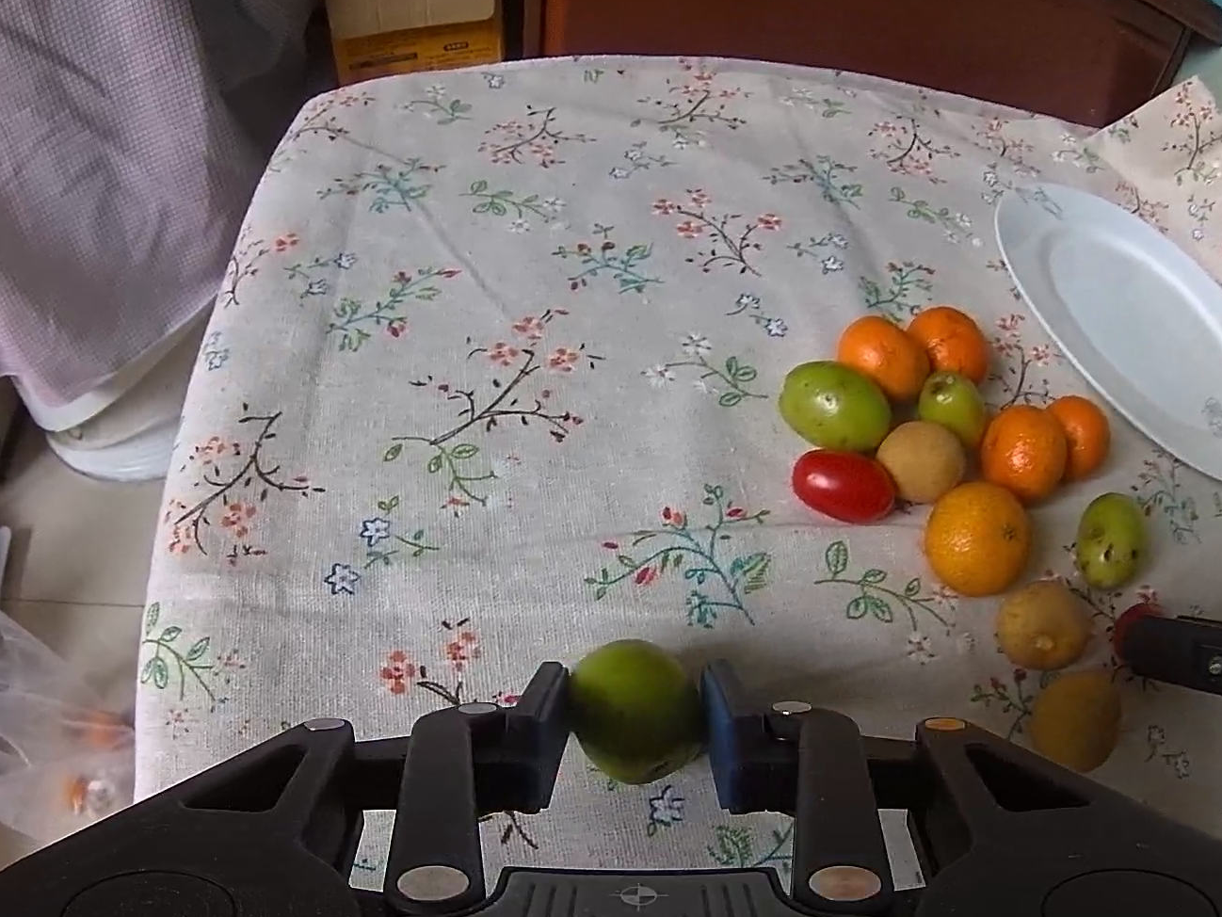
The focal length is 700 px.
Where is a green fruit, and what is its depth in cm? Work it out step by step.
Location: (829, 405)
Endpoints: (781, 389), (891, 425)
Size in pixels = sqrt((891 - 781)^2 + (425 - 389)^2) = 116 px
Physical size: about 3.6 cm
Depth = focal length * physical size / size in pixels = 700 * 3.6 / 116 = 21.7 cm
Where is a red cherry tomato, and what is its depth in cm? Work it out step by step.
Location: (840, 485)
Endpoints: (838, 519), (849, 452)
Size in pixels = sqrt((849 - 838)^2 + (519 - 452)^2) = 68 px
Physical size: about 2.0 cm
Depth = focal length * physical size / size in pixels = 700 * 2.0 / 68 = 20.6 cm
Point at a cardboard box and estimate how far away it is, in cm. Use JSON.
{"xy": [416, 5], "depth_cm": 37.4}
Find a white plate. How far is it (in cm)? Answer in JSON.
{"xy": [1128, 307], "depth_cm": 28.9}
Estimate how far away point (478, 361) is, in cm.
22.6
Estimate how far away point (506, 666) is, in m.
0.174
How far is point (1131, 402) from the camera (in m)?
0.242
